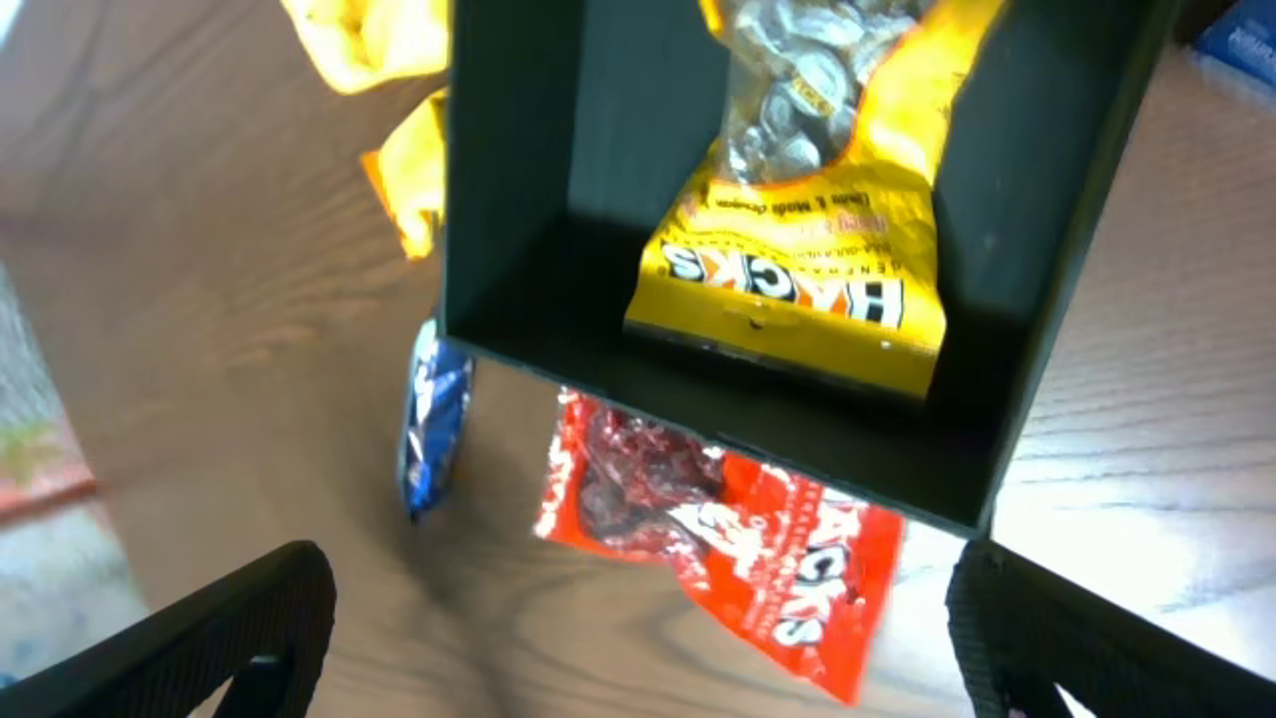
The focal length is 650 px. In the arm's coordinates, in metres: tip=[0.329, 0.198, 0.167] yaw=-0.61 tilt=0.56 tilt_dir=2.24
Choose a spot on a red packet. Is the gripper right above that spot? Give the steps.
Red packet: at (778, 549)
Going straight down, the gripper lands at: (867, 351)
Gap right in the picture ~ -0.024 m
Gap up in the picture ~ -0.081 m
Picture right, in the arm's axes = (cos(yaw), sin(yaw)) = (cos(-0.61), sin(-0.61)) = (0.820, -0.573)
Picture up, in the arm's axes = (-sin(yaw), cos(yaw)) = (0.573, 0.820)
Move = gap right * picture right + gap up * picture up = -0.024 * (0.820, -0.573) + (-0.081) * (0.573, 0.820) = (-0.066, -0.053) m
New position = tip + move = (0.329, 0.198) + (-0.066, -0.053) = (0.263, 0.145) m
Length of the move = sqrt((-0.066)**2 + (-0.053)**2) = 0.085 m
Lined up (within 0.02 m)? 0.085 >= 0.02, so no
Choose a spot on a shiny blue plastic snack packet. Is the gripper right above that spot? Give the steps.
Shiny blue plastic snack packet: at (441, 375)
Going straight down, the gripper lands at: (867, 351)
Gap right in the picture ~ -0.212 m
Gap up in the picture ~ -0.043 m
Picture right, in the arm's axes = (cos(yaw), sin(yaw)) = (cos(-0.61), sin(-0.61)) = (0.820, -0.573)
Picture up, in the arm's axes = (-sin(yaw), cos(yaw)) = (0.573, 0.820)
Move = gap right * picture right + gap up * picture up = -0.212 * (0.820, -0.573) + (-0.043) * (0.573, 0.820) = (-0.198, 0.086) m
New position = tip + move = (0.329, 0.198) + (-0.198, 0.086) = (0.131, 0.284) m
Length of the move = sqrt((-0.198)**2 + 0.086**2) = 0.216 m
Lined up (within 0.02 m)? 0.216 >= 0.02, so no
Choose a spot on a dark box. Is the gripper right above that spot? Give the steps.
Dark box: at (587, 76)
Going straight down, the gripper lands at: (867, 351)
Gap right in the picture ~ -0.128 m
Gap up in the picture ~ 0.100 m
Picture right, in the arm's axes = (cos(yaw), sin(yaw)) = (cos(-0.61), sin(-0.61)) = (0.820, -0.573)
Picture up, in the arm's axes = (-sin(yaw), cos(yaw)) = (0.573, 0.820)
Move = gap right * picture right + gap up * picture up = -0.128 * (0.820, -0.573) + 0.100 * (0.573, 0.820) = (-0.048, 0.155) m
New position = tip + move = (0.329, 0.198) + (-0.048, 0.155) = (0.281, 0.353) m
Length of the move = sqrt((-0.048)**2 + 0.155**2) = 0.162 m
Lined up (within 0.02 m)? 0.162 >= 0.02, so no
